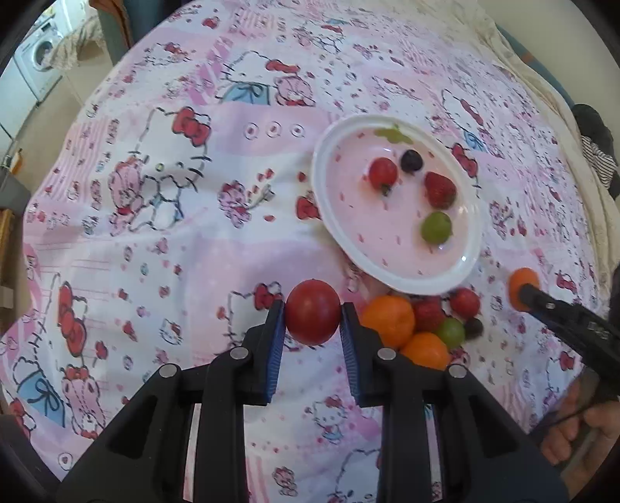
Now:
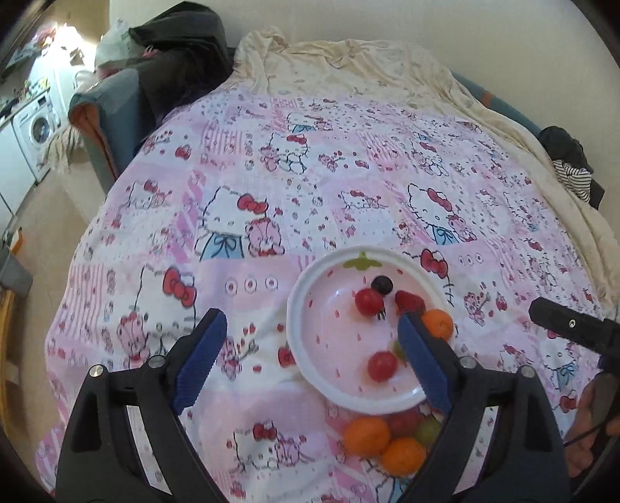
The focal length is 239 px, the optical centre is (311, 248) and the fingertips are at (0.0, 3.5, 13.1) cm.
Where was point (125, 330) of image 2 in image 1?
[119, 177]
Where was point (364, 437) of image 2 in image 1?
[387, 318]
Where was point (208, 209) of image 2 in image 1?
[233, 67]
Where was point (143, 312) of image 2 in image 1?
[144, 155]
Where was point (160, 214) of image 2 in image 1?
[180, 67]
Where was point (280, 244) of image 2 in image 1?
[311, 98]
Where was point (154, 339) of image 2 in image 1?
[151, 183]
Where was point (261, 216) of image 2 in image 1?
[292, 74]
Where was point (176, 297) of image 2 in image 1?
[187, 136]
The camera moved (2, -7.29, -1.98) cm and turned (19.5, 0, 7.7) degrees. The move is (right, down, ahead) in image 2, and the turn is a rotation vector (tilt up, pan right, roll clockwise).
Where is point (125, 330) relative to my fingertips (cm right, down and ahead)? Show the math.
In image 1: (119, 177)
Lens distortion: too large to triangulate
Depth by eye ≈ 18.6 cm
Right of the camera ≈ -19.8 cm
Down from the camera ≈ 8.8 cm
From the fingertips = (right, down, depth) − fingertips = (-19.8, 8.8, 18.6) − (0.0, 3.5, 13.1) = (-19.8, 5.3, 5.5) cm
Between the fingers? no
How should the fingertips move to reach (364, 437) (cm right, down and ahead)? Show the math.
In image 1: (387, 318)
Lens distortion: too large to triangulate
Depth by eye ≈ 15.9 cm
Right of the camera ≈ 4.7 cm
Down from the camera ≈ 16.9 cm
From the fingertips = (right, down, depth) − fingertips = (4.7, 16.9, 15.9) − (0.0, 3.5, 13.1) = (4.7, 13.4, 2.8) cm
Between the fingers? no
